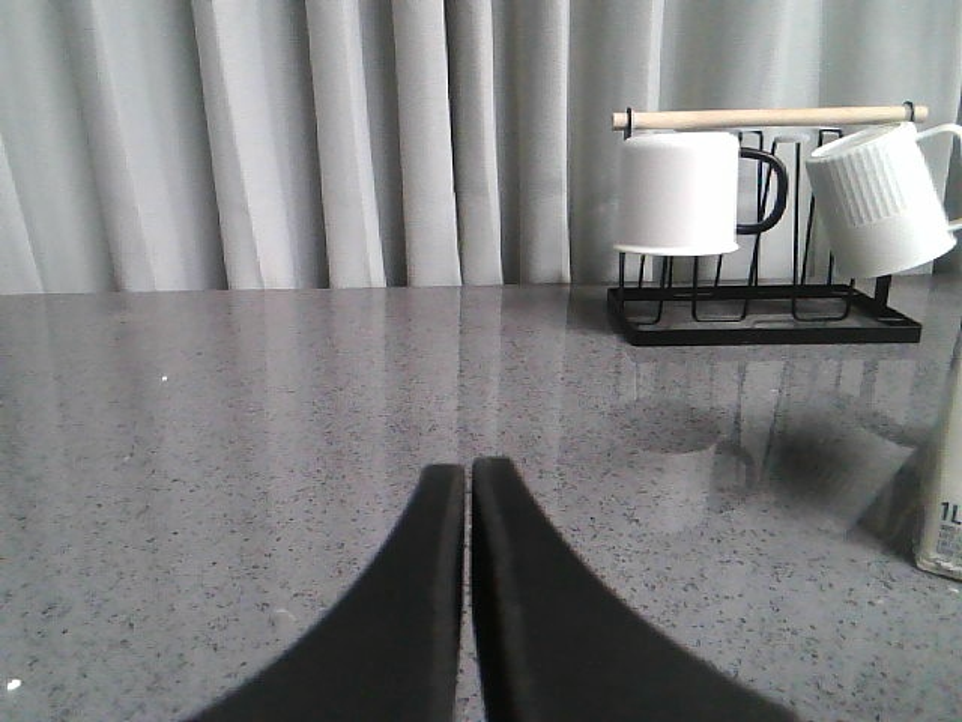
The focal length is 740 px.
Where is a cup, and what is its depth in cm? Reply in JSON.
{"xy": [880, 211], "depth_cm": 53.6}
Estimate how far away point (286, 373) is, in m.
0.543
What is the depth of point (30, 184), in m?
0.764
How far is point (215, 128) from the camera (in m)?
0.735
